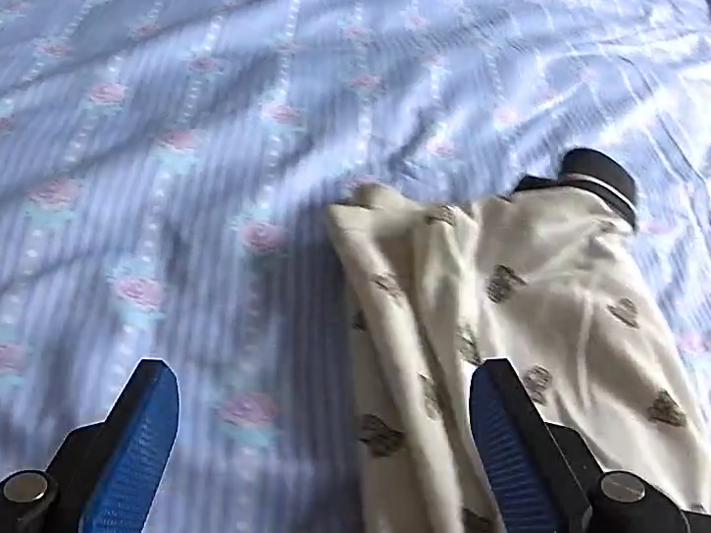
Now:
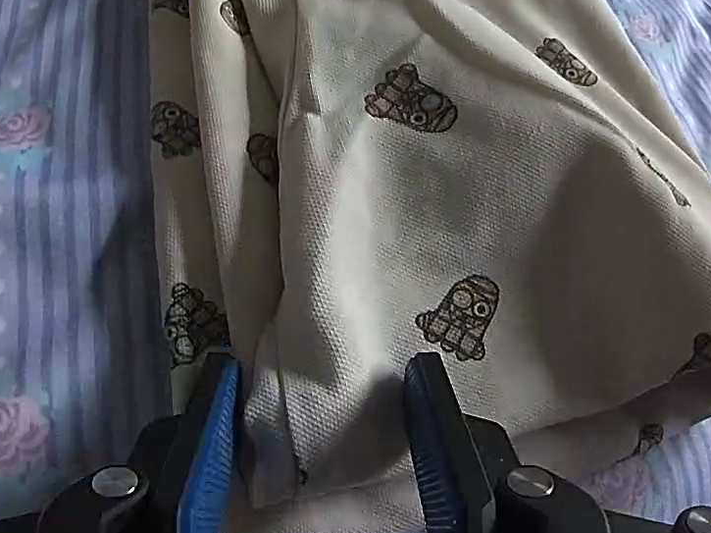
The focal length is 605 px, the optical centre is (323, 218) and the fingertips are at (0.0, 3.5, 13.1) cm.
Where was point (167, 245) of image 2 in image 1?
[376, 520]
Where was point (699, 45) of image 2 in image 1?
out of view
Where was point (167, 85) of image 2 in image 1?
[368, 398]
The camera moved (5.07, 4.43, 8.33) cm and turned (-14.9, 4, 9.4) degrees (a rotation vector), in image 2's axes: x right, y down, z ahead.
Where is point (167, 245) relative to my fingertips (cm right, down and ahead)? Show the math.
In image 1: (376, 520)
Lens distortion: too large to triangulate
Estimated depth ≈ 13.9 cm
Right of the camera = (x - centre x) · depth / focal length = (167 - 323) · 13.9 / 605 = -3.6 cm
Down from the camera = (y - centre y) · depth / focal length = (245 - 218) · 13.9 / 605 = 0.6 cm
From the fingertips = (right, down, depth) - fingertips = (-3.6, 0.6, 13.9) - (0.0, 3.5, 13.1) = (-3.6, -2.9, 0.8) cm
Is that point where the fingertips would close? no
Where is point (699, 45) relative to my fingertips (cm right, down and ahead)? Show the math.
In image 1: out of view, so can't triangulate
Estimated depth ≈ 25.2 cm
Right of the camera ≈ 18.9 cm
Down from the camera ≈ -8.7 cm
From the fingertips = (right, down, depth) - fingertips = (18.9, -8.7, 25.2) - (0.0, 3.5, 13.1) = (18.9, -12.2, 12.1) cm
Is that point where the fingertips would close? no
